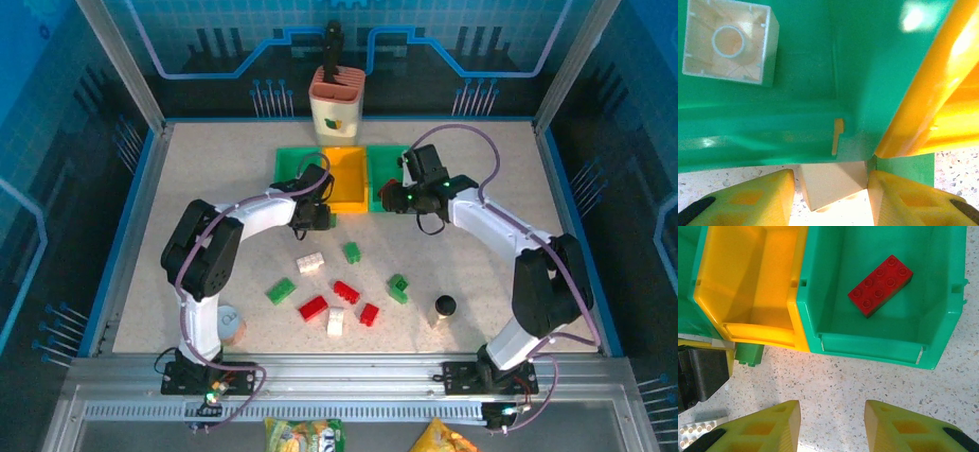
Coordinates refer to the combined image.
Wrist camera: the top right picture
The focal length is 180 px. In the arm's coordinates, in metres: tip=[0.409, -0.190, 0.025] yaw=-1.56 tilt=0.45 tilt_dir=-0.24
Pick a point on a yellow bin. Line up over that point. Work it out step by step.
Yellow bin: at (932, 104)
Going straight down, the gripper lands at: (830, 179)
Offset right in the picture ≈ 0.019 m
Offset up in the picture ≈ 0.038 m
Picture right, in the arm's axes = (cos(yaw), sin(yaw)) = (cos(-1.56), sin(-1.56)) = (0.011, -1.000)
Picture up, in the arm's axes = (-sin(yaw), cos(yaw)) = (1.000, 0.011)
Move = offset right * picture right + offset up * picture up = 0.019 * (0.011, -1.000) + 0.038 * (1.000, 0.011) = (0.038, -0.019) m
New position = tip + move = (0.409, -0.190) + (0.038, -0.019) = (0.447, -0.209) m
Distance to move = sqrt(0.038^2 + (-0.019)^2) = 0.042 m
Lined up to begin with (within 0.02 m)? 0.042 >= 0.02, so no
